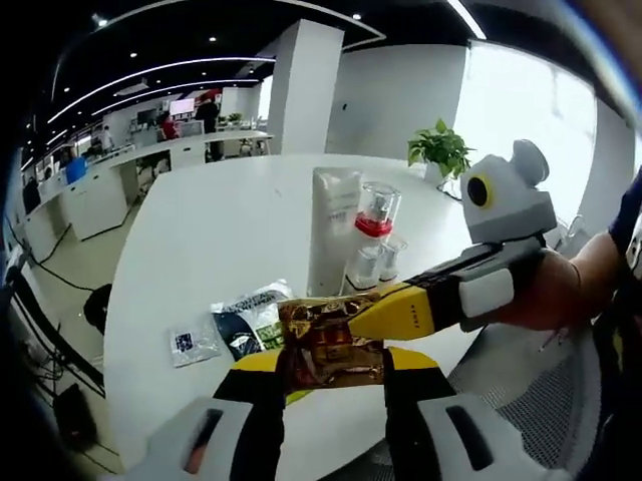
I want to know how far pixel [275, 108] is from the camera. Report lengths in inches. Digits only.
92.0

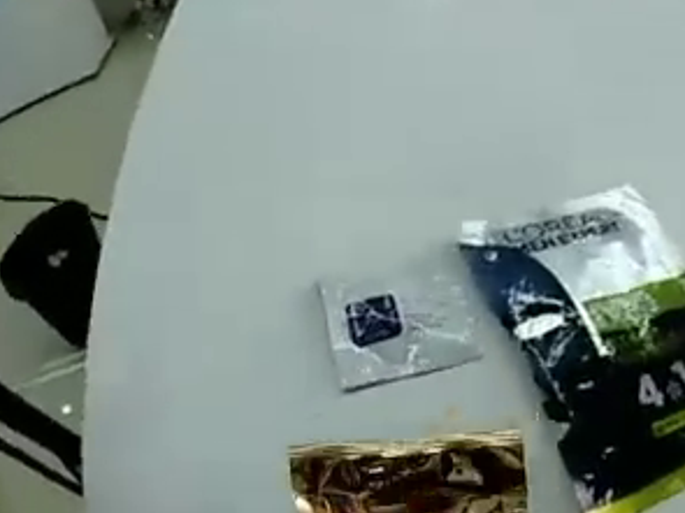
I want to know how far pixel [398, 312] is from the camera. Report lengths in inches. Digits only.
8.7

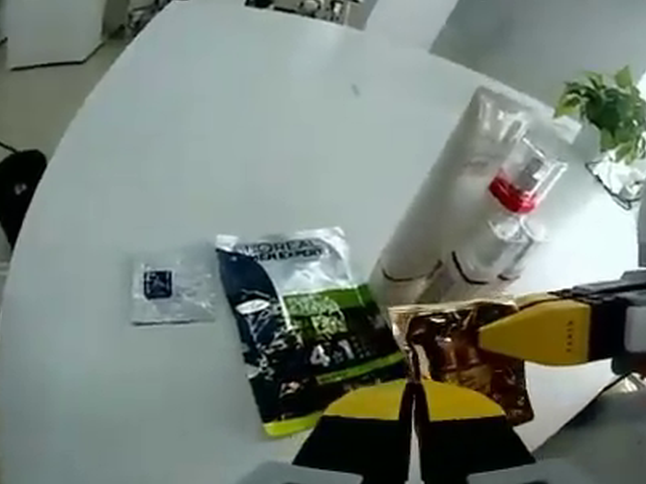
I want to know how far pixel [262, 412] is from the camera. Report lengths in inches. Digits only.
7.6

